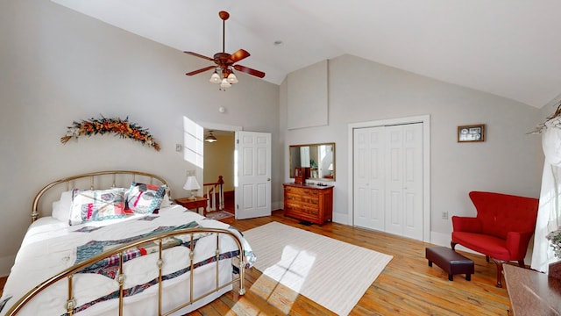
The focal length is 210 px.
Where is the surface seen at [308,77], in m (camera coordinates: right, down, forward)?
(0.71, -2.06, 5.38)

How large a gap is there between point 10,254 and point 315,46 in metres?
5.87

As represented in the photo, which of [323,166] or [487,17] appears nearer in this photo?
[487,17]

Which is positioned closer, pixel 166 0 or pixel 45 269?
pixel 45 269

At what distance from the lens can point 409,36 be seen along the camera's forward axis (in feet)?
8.54

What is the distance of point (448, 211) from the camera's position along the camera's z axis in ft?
11.6

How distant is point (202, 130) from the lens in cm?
456

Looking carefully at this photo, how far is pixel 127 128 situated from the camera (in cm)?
354

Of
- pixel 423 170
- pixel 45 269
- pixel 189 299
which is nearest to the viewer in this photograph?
pixel 45 269

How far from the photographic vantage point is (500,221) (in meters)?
2.85

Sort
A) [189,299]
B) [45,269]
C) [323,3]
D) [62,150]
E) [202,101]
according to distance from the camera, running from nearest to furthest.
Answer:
[45,269] < [189,299] < [323,3] < [62,150] < [202,101]

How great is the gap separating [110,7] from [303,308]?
4981 millimetres

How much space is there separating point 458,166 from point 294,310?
11.1 feet

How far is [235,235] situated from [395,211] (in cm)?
328

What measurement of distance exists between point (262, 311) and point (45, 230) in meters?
2.58

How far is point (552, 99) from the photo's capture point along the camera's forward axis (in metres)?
2.52

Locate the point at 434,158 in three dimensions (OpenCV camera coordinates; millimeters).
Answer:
(2684, 8, 3662)

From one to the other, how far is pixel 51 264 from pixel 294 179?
4556mm

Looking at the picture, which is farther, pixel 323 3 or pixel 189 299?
pixel 323 3

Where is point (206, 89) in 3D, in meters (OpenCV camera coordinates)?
(-1.63, -1.49, 4.61)

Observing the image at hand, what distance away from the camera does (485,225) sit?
299cm

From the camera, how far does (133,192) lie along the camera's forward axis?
10.3 ft

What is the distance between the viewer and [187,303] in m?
2.00
